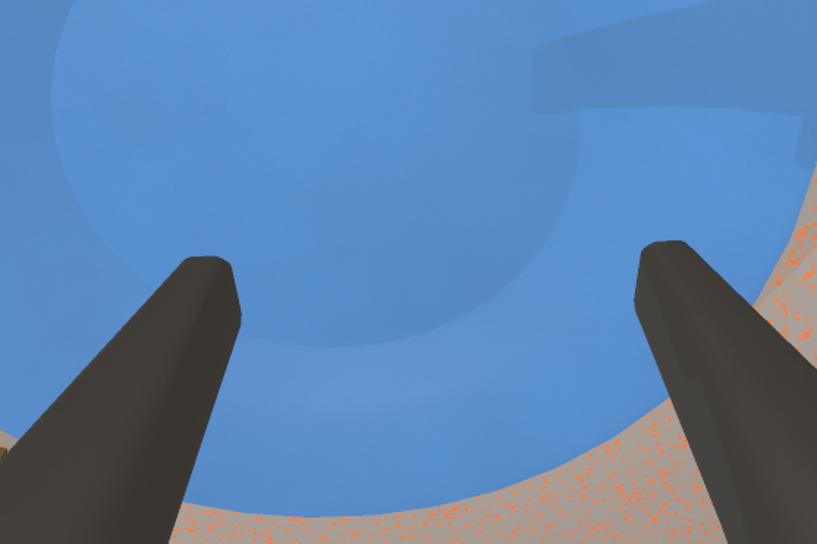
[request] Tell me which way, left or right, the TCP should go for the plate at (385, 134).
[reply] left
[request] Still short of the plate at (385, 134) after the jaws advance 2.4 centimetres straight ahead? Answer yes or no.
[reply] yes
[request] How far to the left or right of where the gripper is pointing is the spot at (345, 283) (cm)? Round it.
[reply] 2 centimetres to the left
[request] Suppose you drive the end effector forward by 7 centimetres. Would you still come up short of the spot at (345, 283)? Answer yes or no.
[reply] no
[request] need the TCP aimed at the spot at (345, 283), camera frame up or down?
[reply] down
